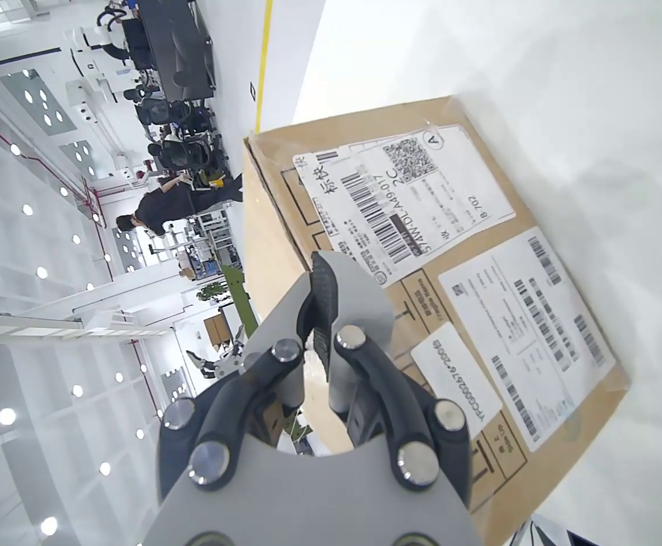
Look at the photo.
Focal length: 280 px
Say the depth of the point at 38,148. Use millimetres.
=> Looks like 4688 mm.
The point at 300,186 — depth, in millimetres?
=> Roughly 141 mm from the viewpoint.
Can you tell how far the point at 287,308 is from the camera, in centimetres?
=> 10.3 cm.
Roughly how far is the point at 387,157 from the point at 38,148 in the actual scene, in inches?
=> Close to 298.6 in.
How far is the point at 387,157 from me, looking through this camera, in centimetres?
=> It's 16.1 cm away.
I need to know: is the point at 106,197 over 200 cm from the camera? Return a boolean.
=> True
